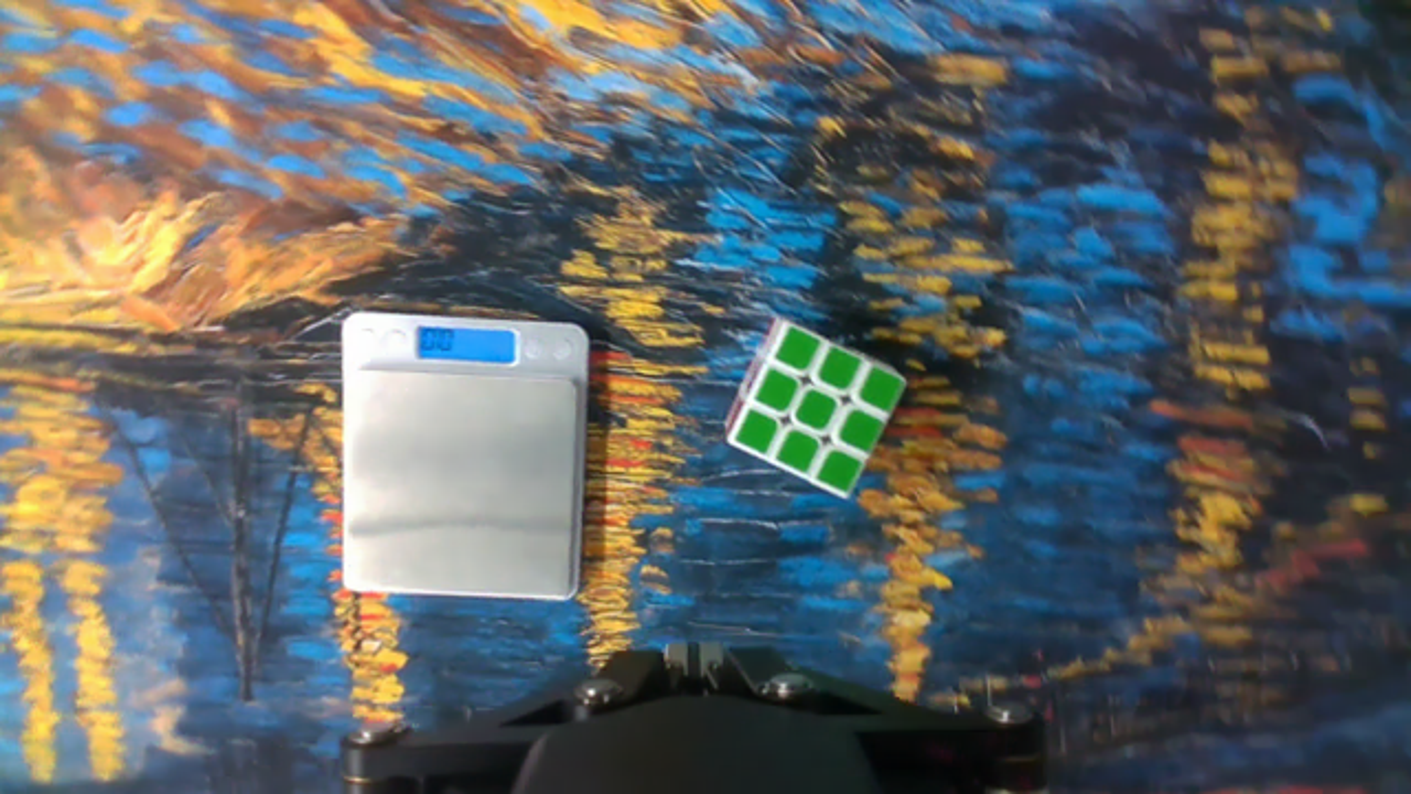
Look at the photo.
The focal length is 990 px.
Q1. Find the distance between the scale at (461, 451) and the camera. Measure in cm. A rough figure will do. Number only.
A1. 44

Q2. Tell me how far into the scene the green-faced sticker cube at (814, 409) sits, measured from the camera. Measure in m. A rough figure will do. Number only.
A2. 0.40

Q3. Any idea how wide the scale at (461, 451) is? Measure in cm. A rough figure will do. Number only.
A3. 11

